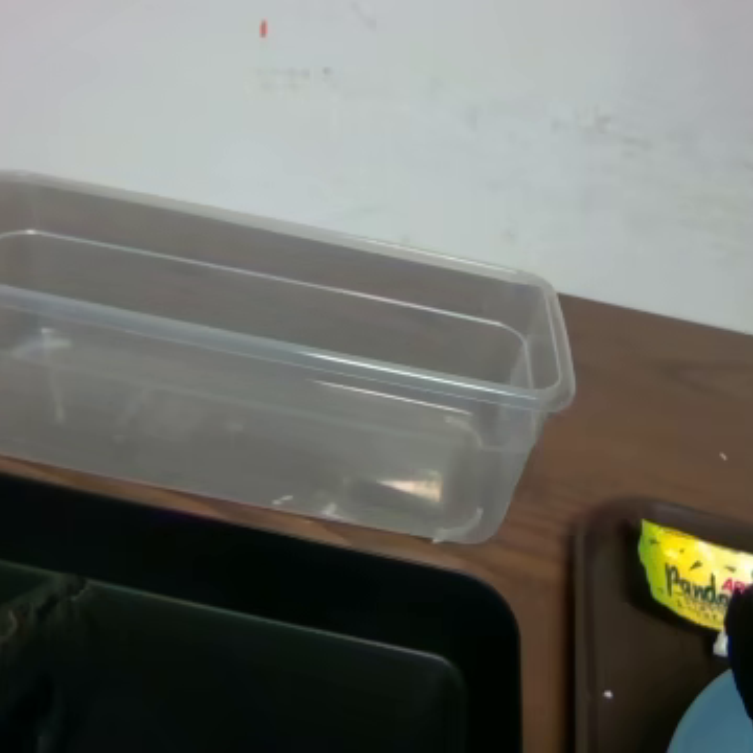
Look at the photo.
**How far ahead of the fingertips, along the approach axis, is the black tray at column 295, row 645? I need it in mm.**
123 mm

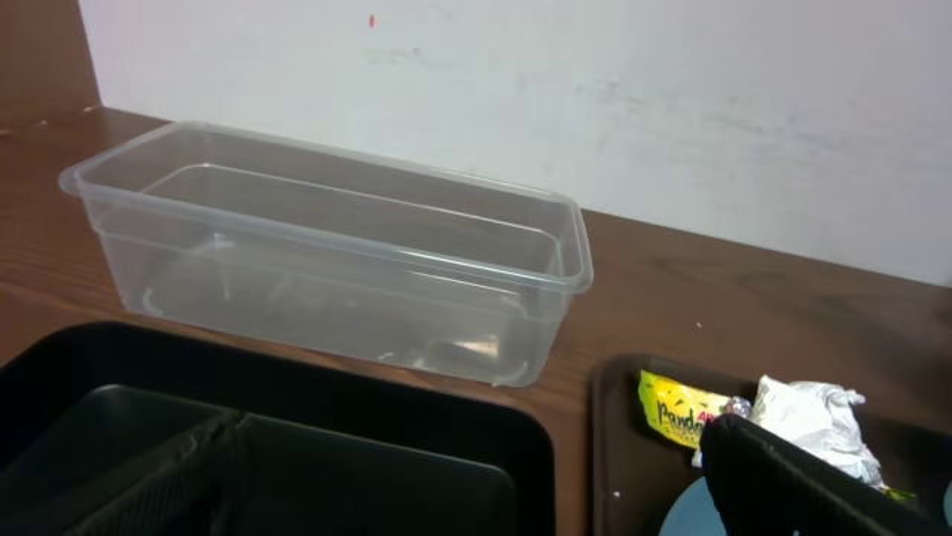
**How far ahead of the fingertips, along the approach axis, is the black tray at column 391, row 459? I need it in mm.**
123 mm

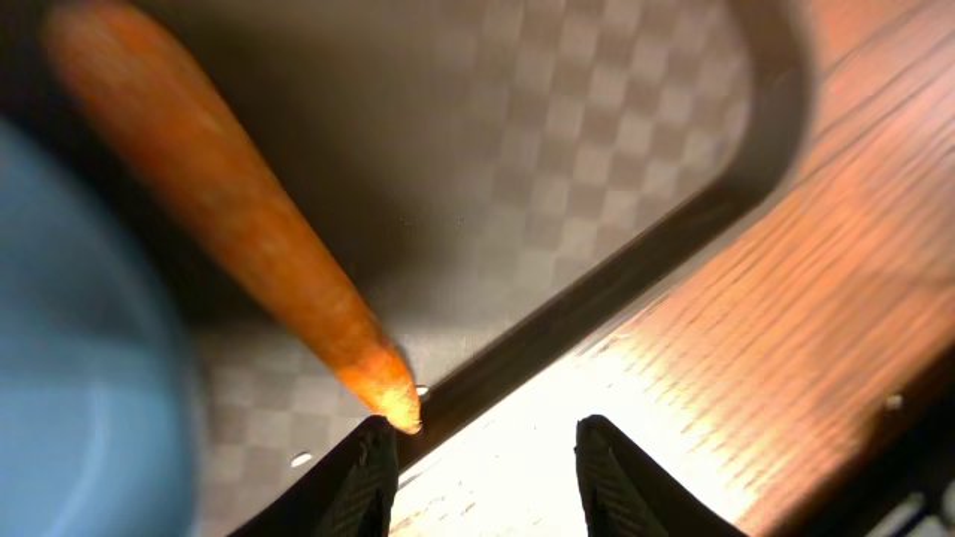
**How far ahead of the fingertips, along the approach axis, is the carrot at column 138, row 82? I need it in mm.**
44 mm

